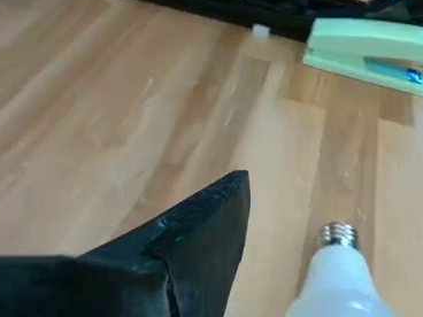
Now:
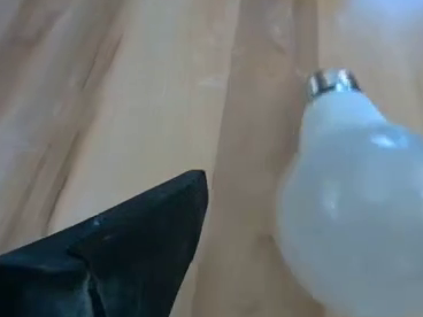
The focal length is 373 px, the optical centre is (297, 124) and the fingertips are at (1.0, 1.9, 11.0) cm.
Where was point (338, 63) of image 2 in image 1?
[389, 208]
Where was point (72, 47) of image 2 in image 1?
[204, 175]
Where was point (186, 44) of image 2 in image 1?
[281, 180]
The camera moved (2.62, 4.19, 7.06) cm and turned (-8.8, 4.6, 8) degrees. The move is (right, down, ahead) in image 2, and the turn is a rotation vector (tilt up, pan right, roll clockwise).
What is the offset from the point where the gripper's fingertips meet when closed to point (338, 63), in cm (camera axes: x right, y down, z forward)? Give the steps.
Match in image 1: (389, 208)
Lens distortion: small
Corrected for the turn = (389, 208) rotated by (8.8, -4.6, -8) degrees = (363, 138)
Disparity in y = 138 - 63 = 75 px
Pixels from centre = 138 - 124 = 14 px
Depth = (focal length * move down - pixels from centre * move ahead) / disparity = (373 * 4.19 - 14 * 7.06) / 75 = (1562.87 - 98.84) / 75 = 1464.03 / 75 = 19.5 cm
Right of the camera = (x - centre x) * depth / focal length = (338 - 297) * 19.5 / 373 = 2.1 cm
Down from the camera = (y - centre y) * depth / focal length = (63 - 124) * 19.5 / 373 = -3.2 cm
Offset = (right, down, depth) - fingertips = (2.1, -3.2, 19.5) - (1.0, 1.9, 11.0) = (1.1, -5.1, 8.5) cm
Between the fingers? no
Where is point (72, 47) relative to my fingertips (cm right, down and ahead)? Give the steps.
Match in image 1: (204, 175)
Lens distortion: small
Corrected for the turn = (204, 175) rotated by (8.8, -4.6, -8) degrees = (177, 133)
Disparity in x = 177 - 72 = 105 px
Pixels from centre = 177 - 297 = -120 px
Depth = (focal length * move right - pixels from centre * move ahead) / disparity = (373 * 2.62 - (-120) * 7.06) / 105 = (977.26 - (-847.2)) / 105 = 1824.46 / 105 = 17.4 cm
Right of the camera = (x - centre x) * depth / focal length = (72 - 297) * 17.4 / 373 = -10.5 cm
Down from the camera = (y - centre y) * depth / focal length = (47 - 124) * 17.4 / 373 = -3.6 cm
Offset = (right, down, depth) - fingertips = (-10.5, -3.6, 17.4) - (1.0, 1.9, 11.0) = (-11.5, -5.5, 6.4) cm
Between the fingers? no
